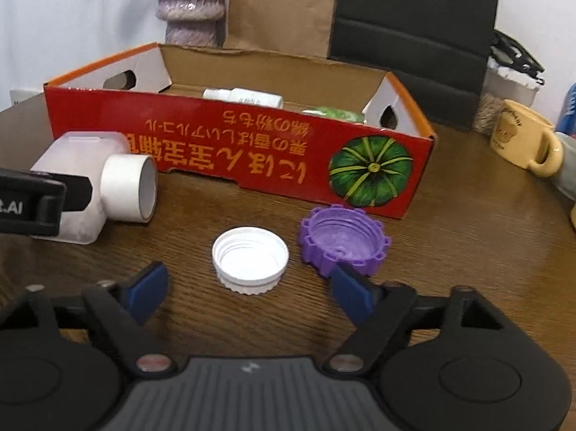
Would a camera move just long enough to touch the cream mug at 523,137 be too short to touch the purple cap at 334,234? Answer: no
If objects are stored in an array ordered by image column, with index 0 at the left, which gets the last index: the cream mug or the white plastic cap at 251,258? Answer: the cream mug
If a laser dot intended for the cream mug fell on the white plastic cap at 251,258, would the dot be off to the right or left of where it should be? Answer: left
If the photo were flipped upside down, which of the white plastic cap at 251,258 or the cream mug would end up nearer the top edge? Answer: the white plastic cap
